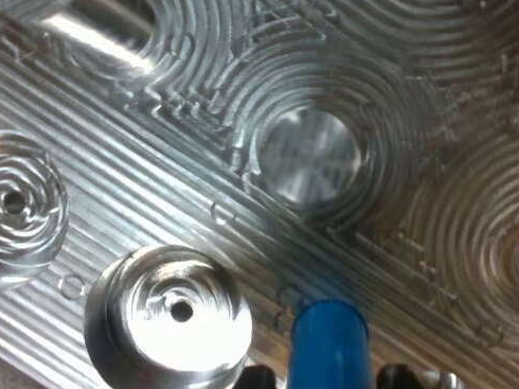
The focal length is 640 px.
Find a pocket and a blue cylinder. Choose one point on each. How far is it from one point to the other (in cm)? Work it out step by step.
Pocket: at (168, 324), depth: about 16.0 cm
Blue cylinder: at (327, 372), depth: about 11.5 cm
Gap across the image: about 3.7 cm
Depth gap = 16.0 - 11.5 = 4.5 cm
Straight-line distance = sqrt(gap across the image^2 + depth gap^2) = sqrt(3.7^2 + 4.5^2) = 5.8 cm
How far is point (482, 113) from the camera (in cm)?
14.9
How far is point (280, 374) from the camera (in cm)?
15.8
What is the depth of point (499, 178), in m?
0.15
